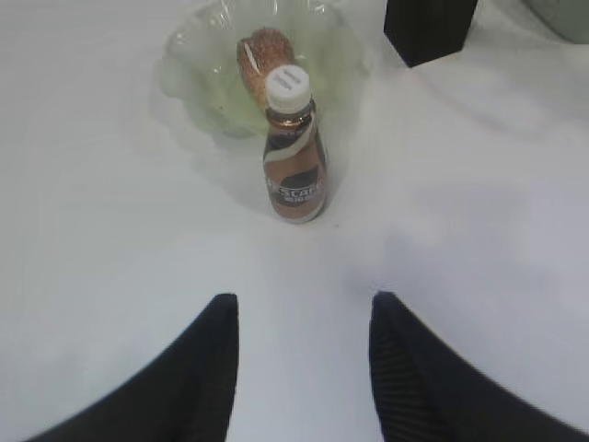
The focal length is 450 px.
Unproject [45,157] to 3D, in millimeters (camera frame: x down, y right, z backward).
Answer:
(-54, -274, -501)

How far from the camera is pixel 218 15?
0.52m

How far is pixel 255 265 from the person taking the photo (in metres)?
0.42

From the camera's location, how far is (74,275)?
42.8 centimetres

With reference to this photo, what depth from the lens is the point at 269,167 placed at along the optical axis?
37.3 centimetres

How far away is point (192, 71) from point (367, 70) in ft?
0.66

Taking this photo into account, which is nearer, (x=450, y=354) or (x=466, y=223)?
(x=450, y=354)

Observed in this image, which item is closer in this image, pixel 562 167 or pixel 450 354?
pixel 450 354

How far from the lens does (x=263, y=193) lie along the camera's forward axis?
1.506ft

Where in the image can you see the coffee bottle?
(294,152)

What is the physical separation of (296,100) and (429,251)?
0.20 meters

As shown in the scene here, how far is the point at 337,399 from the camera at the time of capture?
14.18 inches

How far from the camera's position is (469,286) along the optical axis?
0.40 m

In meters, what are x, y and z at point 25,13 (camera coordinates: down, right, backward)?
(-0.265, -0.371, -0.626)

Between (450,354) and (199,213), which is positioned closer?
(450,354)

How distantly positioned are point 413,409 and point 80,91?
0.57m

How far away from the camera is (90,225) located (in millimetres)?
454

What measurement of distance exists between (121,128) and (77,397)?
11.09 inches
